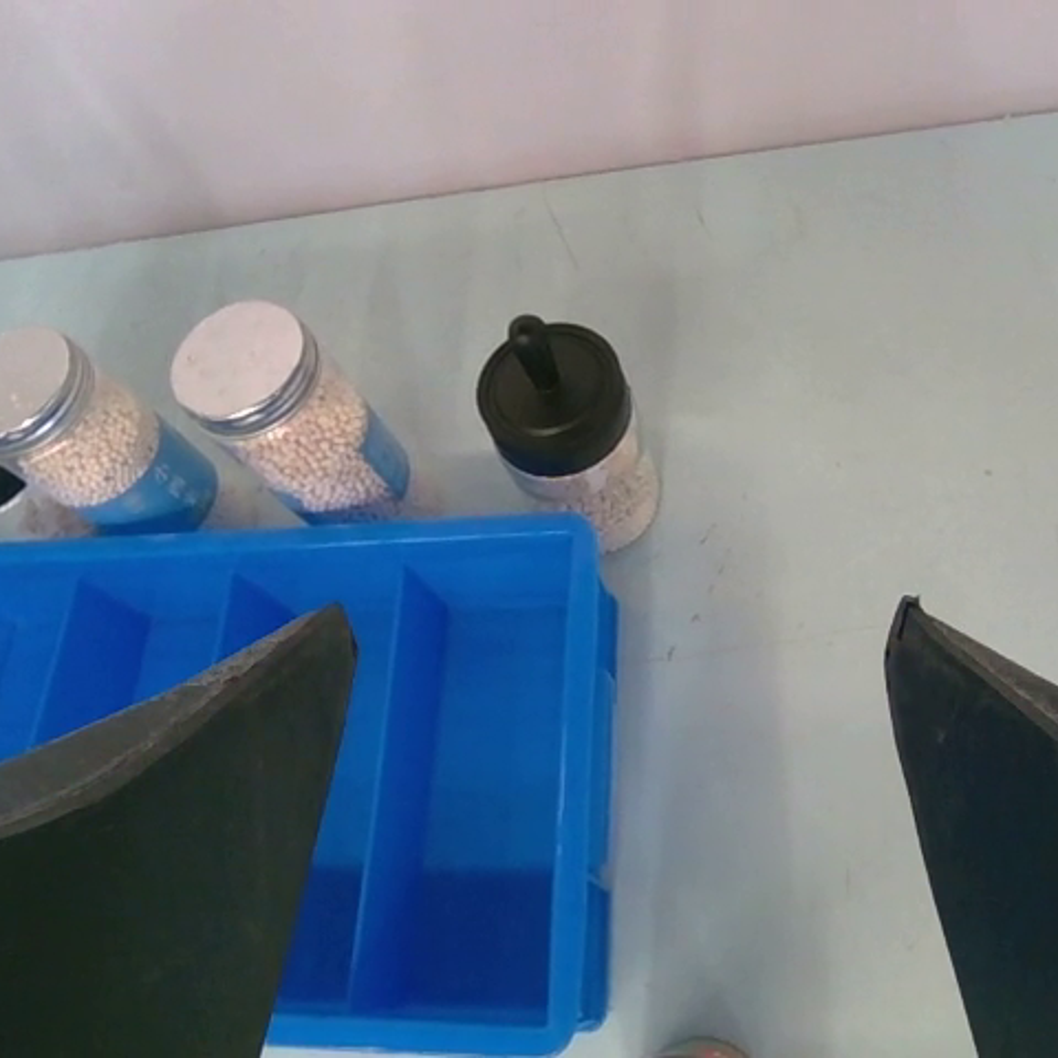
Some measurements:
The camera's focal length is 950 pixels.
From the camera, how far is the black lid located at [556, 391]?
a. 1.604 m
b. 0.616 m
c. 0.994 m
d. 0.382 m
d
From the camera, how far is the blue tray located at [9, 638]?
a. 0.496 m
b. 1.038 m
a
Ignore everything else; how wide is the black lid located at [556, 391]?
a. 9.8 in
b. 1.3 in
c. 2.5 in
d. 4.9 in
c
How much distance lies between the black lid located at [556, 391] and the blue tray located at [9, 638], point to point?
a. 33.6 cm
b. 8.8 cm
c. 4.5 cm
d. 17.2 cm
a
